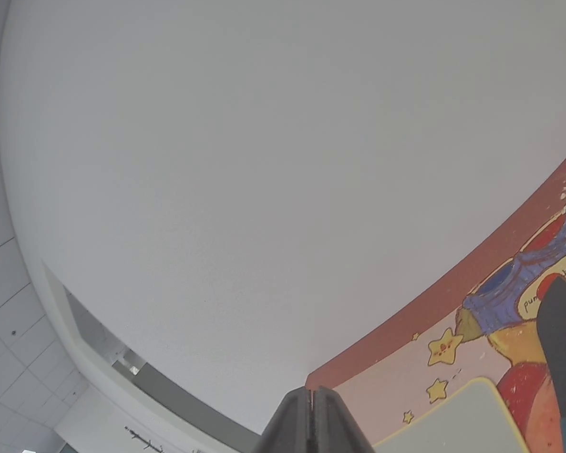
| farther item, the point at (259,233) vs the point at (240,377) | point at (240,377) |
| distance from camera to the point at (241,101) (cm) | 42 |
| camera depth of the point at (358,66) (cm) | 33 |
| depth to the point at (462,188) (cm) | 33 |
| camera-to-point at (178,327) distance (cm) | 83 |
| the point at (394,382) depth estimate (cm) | 32 |
